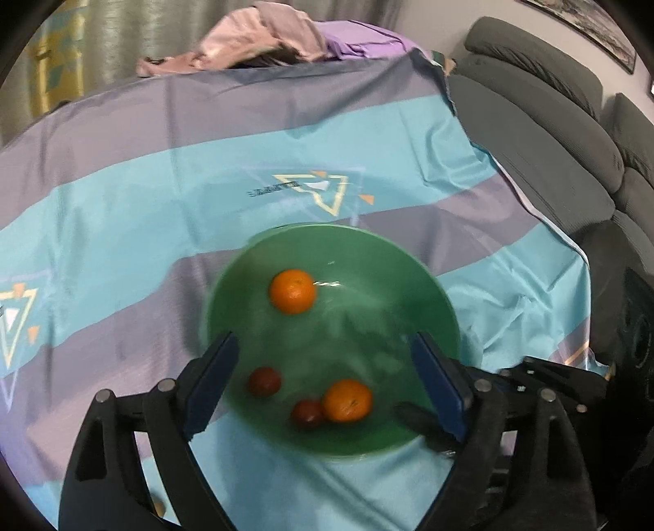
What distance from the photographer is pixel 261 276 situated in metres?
0.231

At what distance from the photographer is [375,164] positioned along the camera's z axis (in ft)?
1.593

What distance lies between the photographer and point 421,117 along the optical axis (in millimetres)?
461

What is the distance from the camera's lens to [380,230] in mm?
378

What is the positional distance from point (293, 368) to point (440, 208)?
445 mm

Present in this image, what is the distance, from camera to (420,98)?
0.444 meters

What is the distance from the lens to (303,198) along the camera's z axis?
1.226ft

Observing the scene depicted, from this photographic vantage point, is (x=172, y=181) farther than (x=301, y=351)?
Yes

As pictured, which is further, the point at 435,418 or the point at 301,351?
the point at 301,351

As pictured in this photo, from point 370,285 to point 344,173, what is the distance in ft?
0.926

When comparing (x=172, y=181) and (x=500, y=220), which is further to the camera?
(x=500, y=220)

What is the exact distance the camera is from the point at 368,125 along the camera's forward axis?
1.506 ft

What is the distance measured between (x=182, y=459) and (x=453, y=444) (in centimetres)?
10.2

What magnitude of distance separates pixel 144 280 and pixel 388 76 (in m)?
0.555

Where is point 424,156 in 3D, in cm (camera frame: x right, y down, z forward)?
(21.4, -24.5, 48.7)

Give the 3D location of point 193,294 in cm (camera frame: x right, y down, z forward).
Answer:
(-13.0, 2.6, 21.7)

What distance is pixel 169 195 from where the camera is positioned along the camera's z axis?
32.1 cm
